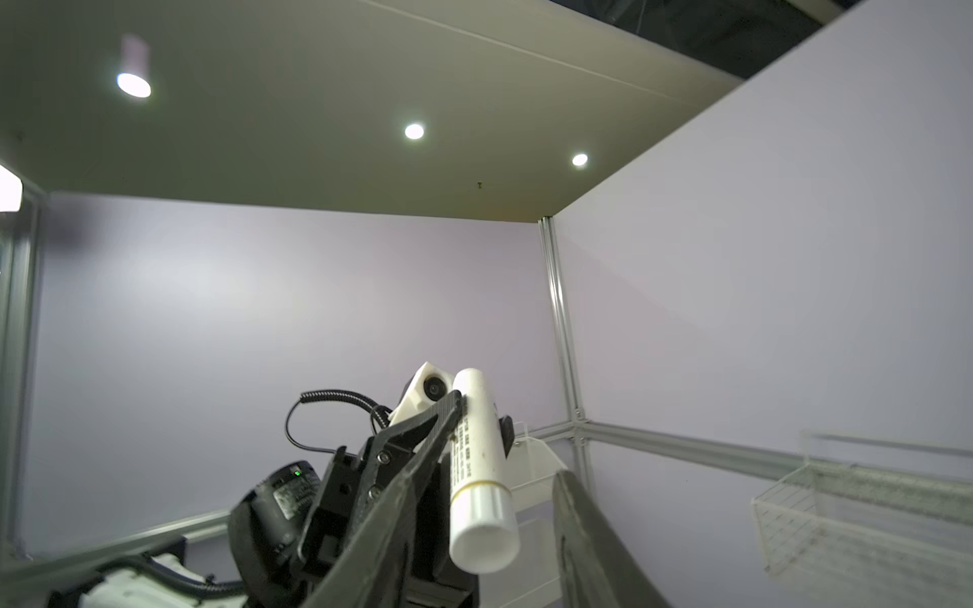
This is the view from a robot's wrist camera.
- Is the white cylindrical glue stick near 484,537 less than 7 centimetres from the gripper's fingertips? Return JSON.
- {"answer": true}
